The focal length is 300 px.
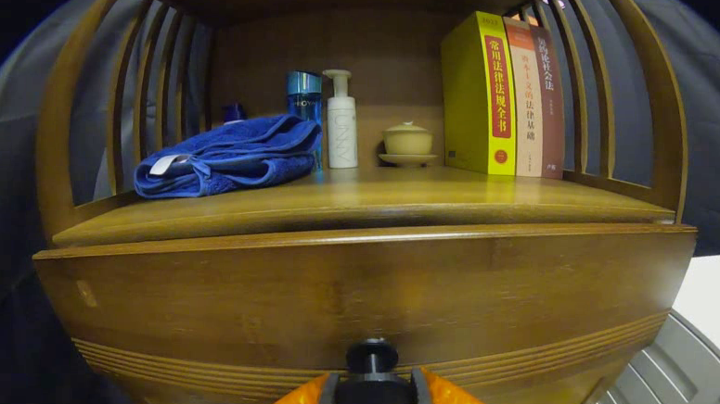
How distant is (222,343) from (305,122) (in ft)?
1.103

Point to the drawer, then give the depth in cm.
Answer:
(367, 298), 13.0 cm

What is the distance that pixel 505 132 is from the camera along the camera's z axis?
386 mm

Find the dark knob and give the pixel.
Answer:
[372, 382]

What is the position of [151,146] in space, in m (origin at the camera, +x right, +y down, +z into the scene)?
(-0.309, -0.113, 0.373)

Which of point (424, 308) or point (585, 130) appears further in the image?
point (585, 130)

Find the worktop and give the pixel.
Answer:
[367,201]

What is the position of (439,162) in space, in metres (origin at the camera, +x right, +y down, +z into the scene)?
(0.151, -0.092, 0.574)

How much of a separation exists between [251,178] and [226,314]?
7.42 inches

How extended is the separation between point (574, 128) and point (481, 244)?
37.9 centimetres

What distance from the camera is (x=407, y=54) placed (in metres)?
0.542

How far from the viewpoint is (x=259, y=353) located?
13.4 centimetres

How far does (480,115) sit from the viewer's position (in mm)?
406

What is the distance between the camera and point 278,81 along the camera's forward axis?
0.549 meters

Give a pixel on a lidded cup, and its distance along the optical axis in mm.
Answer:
(408,141), 486 mm

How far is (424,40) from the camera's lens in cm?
53.5

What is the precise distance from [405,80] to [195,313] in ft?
1.869

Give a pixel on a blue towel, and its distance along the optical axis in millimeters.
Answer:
(228, 157), 283 millimeters

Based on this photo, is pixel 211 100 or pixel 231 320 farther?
pixel 211 100

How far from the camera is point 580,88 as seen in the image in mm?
327

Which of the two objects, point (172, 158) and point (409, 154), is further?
point (409, 154)

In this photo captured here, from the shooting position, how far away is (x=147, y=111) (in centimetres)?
35.6
